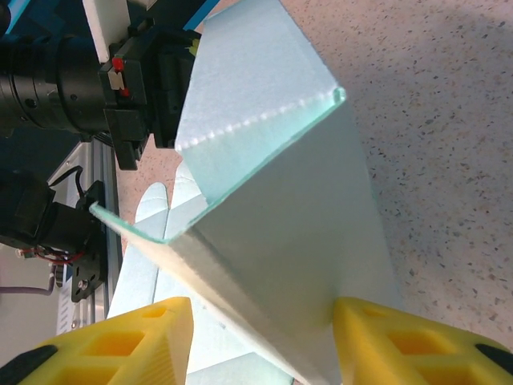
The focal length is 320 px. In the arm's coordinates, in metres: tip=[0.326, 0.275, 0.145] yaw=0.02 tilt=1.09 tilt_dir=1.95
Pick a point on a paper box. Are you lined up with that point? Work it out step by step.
Paper box: pixel (272, 224)
Going straight down, the gripper lands at: (389, 342)
Gap right in the image: about 0.023 m (as if seen from straight overhead; perspective puts the point's pixel left of the landing spot)
Gap up in the image: about 0.012 m
Image right, in the arm's axes = (cos(yaw), sin(yaw)) = (cos(0.02), sin(0.02)) = (1.000, 0.020)
Image up, in the arm's axes = (-sin(yaw), cos(yaw)) = (-0.020, 1.000)
Move = gap right * image right + gap up * image up = 0.023 * (1.000, 0.020) + 0.012 * (-0.020, 1.000) = (0.023, 0.012) m
Target = tip + move = (0.326, 0.275) + (0.023, 0.012) = (0.349, 0.287) m
Distance to move = sqrt(0.023^2 + 0.012^2) = 0.026 m
Lined up (within 0.02 m)? 0.026 >= 0.02, so no
